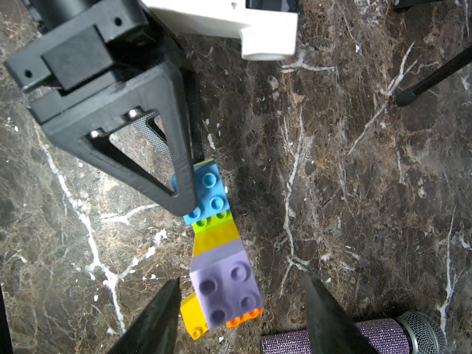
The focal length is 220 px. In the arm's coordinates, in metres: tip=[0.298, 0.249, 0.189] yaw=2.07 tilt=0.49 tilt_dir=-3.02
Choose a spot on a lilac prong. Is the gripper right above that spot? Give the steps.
Lilac prong: at (227, 281)
Spot straight below the gripper: (231, 263)
Error right in the image ~ -0.002 m
Error up in the image ~ -0.010 m
Image right, in the arm's axes = (cos(yaw), sin(yaw)) = (cos(2.07), sin(2.07)) = (-0.479, 0.878)
Image up, in the arm's axes = (-sin(yaw), cos(yaw)) = (-0.878, -0.479)
Move = error right * image right + error up * image up = -0.002 * (-0.479, 0.878) + (-0.010) * (-0.878, -0.479) = (0.010, 0.003) m
Goal = tip + move = (0.298, 0.249) + (0.010, 0.003) = (0.308, 0.252) m
Distance to move = sqrt(0.010**2 + 0.003**2) = 0.010 m
Lined up (within 0.02 m)? 0.010 < 0.02, so yes
